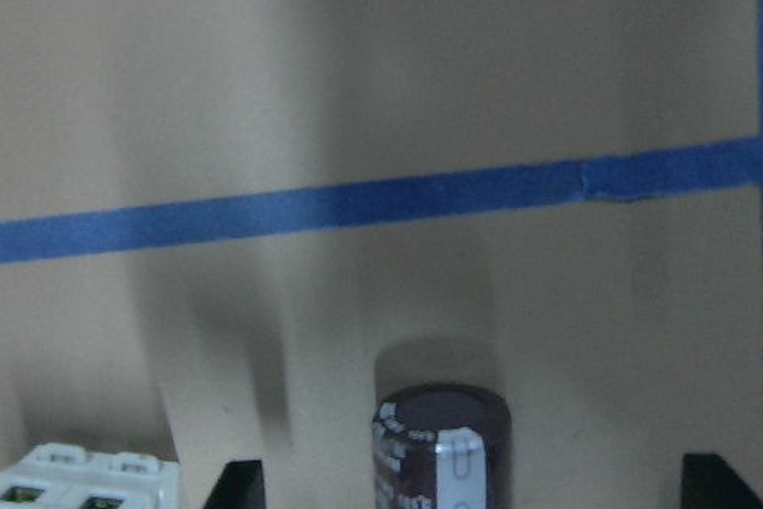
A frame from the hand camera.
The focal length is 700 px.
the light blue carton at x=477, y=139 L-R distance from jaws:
Not in the image.
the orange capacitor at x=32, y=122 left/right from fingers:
Not in view.
pixel of the capacitor:
x=440, y=479
